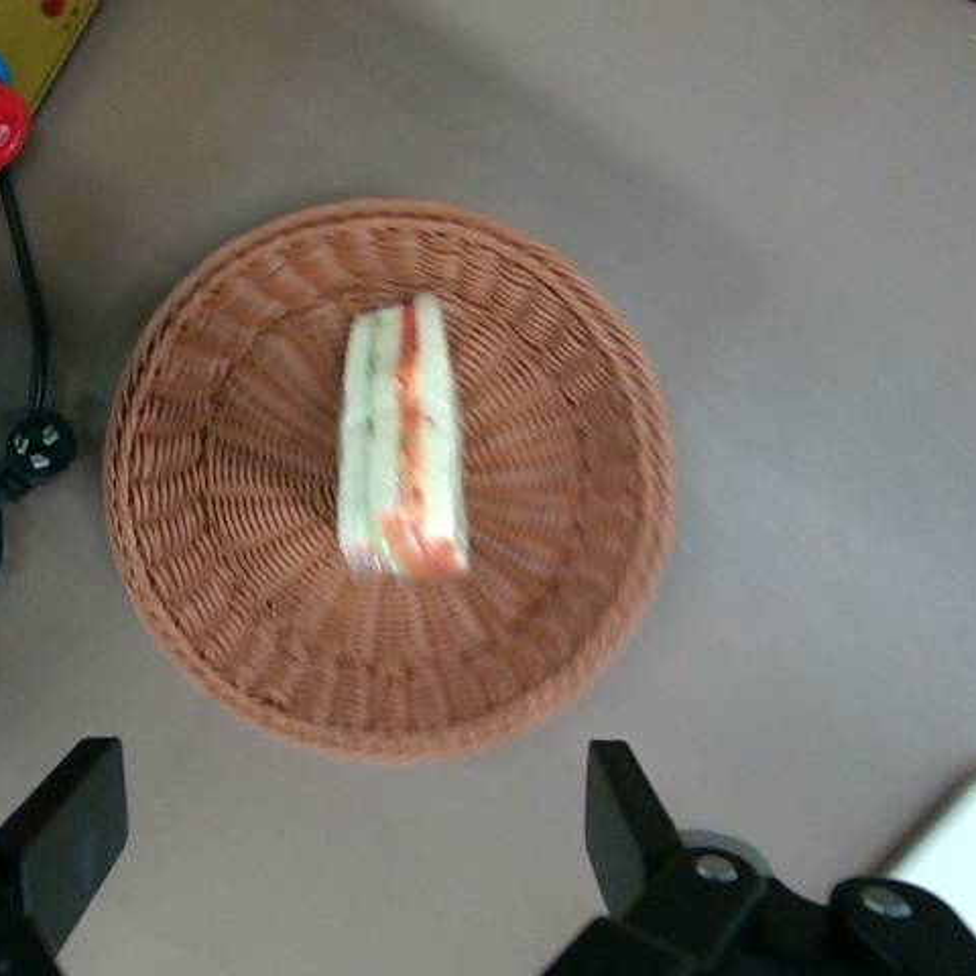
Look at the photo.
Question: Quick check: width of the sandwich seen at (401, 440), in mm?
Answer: 56 mm

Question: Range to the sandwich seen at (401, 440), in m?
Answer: 0.351 m

